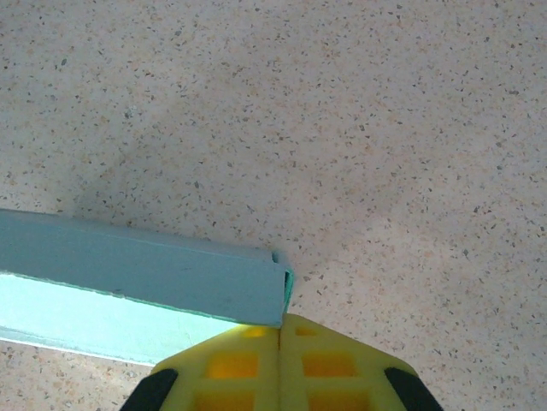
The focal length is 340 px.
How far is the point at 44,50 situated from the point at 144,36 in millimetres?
73

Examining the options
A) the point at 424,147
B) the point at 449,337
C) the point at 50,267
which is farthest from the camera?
the point at 424,147

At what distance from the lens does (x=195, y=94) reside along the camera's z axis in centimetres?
24.1

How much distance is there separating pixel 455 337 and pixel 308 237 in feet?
0.380

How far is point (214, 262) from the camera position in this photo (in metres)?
0.104

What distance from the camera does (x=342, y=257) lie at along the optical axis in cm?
22.5

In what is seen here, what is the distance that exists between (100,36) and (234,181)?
15.1 centimetres

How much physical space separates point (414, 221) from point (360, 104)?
0.093 meters

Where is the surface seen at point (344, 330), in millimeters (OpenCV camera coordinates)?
(46, 79, 217)

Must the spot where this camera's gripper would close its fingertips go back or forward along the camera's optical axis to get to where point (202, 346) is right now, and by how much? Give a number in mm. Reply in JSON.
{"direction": "back", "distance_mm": 20}

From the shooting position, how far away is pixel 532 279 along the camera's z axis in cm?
22.6

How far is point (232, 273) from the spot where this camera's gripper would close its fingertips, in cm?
2.2

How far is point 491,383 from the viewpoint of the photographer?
0.214m

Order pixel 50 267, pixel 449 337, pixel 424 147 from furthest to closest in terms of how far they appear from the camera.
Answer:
pixel 424 147, pixel 449 337, pixel 50 267

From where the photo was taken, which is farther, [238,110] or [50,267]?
[238,110]

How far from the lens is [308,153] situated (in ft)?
0.775

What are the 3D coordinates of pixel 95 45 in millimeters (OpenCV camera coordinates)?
(-133, -121, 246)

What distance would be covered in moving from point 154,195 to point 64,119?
87mm

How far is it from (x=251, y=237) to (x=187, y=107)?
0.104m

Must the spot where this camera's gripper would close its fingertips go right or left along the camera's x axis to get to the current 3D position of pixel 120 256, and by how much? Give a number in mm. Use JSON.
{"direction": "left", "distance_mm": 49}

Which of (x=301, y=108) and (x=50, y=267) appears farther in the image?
(x=301, y=108)

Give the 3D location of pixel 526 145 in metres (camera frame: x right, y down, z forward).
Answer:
(0.184, -0.046, 0.242)

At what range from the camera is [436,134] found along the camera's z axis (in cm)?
24.1

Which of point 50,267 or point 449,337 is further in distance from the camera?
point 449,337

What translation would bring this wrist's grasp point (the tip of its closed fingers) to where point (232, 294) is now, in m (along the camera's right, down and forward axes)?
(-0.013, -0.010, 0.002)

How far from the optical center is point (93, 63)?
0.243 metres

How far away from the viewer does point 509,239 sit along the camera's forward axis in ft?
0.754
